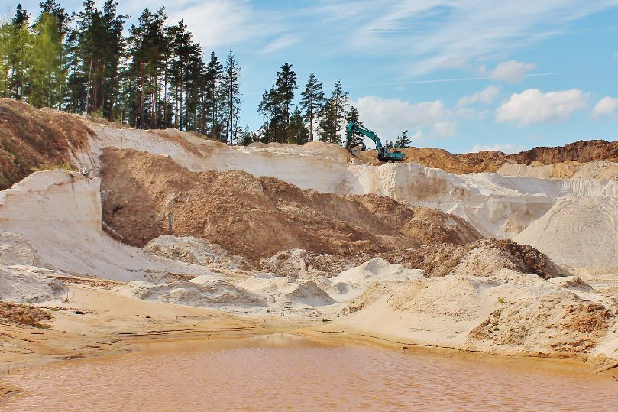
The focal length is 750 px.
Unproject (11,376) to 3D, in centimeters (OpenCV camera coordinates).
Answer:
(-399, 228, 1030)

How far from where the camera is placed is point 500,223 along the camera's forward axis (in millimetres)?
49364

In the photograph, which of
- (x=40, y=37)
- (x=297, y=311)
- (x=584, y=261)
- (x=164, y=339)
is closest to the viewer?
(x=164, y=339)

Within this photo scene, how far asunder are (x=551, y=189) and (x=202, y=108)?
29.7m

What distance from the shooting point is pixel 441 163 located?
68420mm

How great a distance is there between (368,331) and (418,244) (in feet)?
76.2

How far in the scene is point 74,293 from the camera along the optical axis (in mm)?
18054

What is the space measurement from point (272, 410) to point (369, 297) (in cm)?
1119

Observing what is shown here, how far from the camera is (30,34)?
57.7 m

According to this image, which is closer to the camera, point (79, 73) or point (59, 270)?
point (59, 270)

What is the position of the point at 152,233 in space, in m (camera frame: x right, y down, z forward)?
(-6.80, 1.18, 32.86)

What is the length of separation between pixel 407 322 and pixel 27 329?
7336 mm

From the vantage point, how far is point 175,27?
188 feet

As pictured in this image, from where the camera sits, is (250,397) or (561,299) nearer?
(250,397)

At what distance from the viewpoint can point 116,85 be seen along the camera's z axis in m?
60.7

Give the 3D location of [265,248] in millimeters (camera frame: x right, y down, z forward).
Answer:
(-1865, 1798, 32417)

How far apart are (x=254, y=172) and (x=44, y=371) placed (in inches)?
1518

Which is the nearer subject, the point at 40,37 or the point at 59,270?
the point at 59,270

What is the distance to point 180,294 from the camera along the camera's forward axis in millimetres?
20508

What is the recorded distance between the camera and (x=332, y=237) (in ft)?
114

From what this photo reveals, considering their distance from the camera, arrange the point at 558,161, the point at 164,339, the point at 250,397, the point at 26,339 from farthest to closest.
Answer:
1. the point at 558,161
2. the point at 164,339
3. the point at 26,339
4. the point at 250,397

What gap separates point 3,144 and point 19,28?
1178 inches

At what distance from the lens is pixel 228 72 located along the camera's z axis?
71.2 meters
